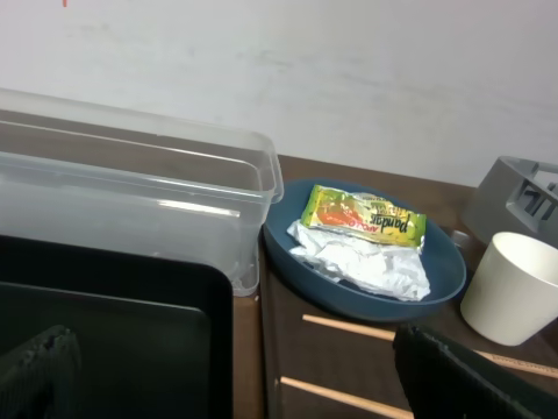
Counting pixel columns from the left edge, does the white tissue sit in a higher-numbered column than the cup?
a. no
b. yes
a
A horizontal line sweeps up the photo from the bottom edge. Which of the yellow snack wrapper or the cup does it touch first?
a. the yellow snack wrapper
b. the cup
b
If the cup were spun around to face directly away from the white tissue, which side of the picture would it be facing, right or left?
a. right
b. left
a
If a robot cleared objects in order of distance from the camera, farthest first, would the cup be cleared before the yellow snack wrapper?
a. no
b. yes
a
